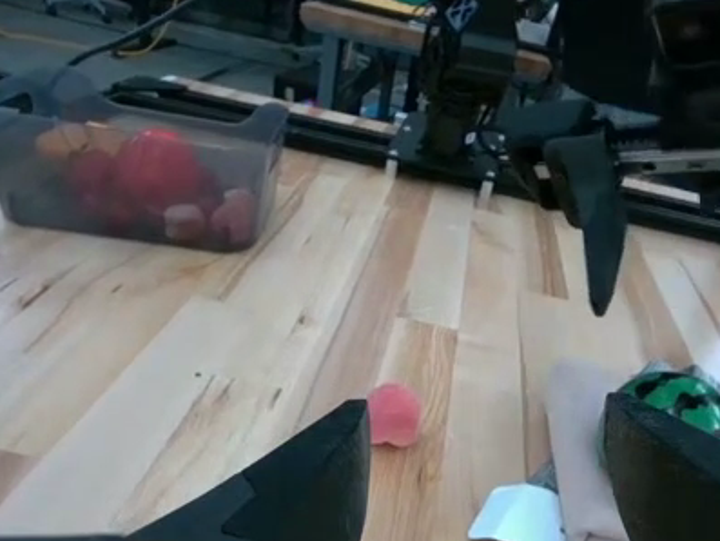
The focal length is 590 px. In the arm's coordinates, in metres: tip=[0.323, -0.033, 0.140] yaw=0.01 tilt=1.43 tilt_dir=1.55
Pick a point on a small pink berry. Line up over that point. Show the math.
Small pink berry: at (394, 418)
Going straight down, the gripper lands: below the image
Gap right in the image ≈ -0.005 m
Gap up in the image ≈ 0.149 m
Image right, in the arm's axes = (cos(yaw), sin(yaw)) = (cos(0.01), sin(0.01)) = (1.000, 0.010)
Image up, in the arm's axes = (-sin(yaw), cos(yaw)) = (-0.010, 1.000)
Move = gap right × image right + gap up × image up = -0.005 × (1.000, 0.010) + 0.149 × (-0.010, 1.000) = (-0.006, 0.149) m
Goal = tip + move = (0.323, -0.033) + (-0.006, 0.149) = (0.317, 0.116) m
Distance to move = √((-0.006)² + 0.149²) = 0.149 m
Lined up to begin with (within 0.02 m)? 0.149 ≥ 0.02, so no
